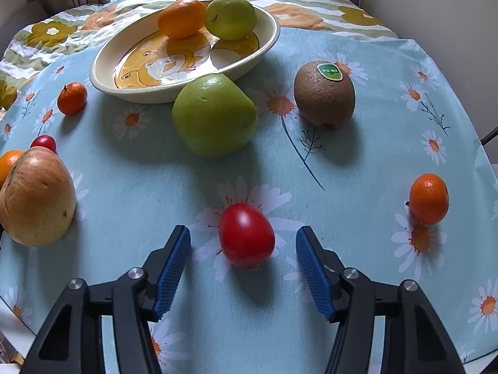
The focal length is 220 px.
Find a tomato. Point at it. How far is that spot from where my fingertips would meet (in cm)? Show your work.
Where the fingertips would meet: pixel (243, 235), depth ≈ 12.9 cm
Tomato: pixel (245, 232), depth ≈ 10.0 cm
Forward = object depth - fingertip depth = 10.0 - 12.9 = -2.9 cm
Right of the fingertips ≈ 0.1 cm
Down from the fingertips ≈ -1.0 cm
Total distance = √(forward² + right² + down²) = √((-2.9)² + 0.1² + (-1.0)²) = 3.1 cm
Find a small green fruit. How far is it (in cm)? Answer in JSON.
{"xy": [214, 117], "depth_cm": 11.2}
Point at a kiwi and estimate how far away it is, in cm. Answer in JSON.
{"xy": [326, 102], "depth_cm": 13.5}
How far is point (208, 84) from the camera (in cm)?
11.4
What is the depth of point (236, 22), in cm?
17.5
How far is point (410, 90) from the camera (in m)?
0.186
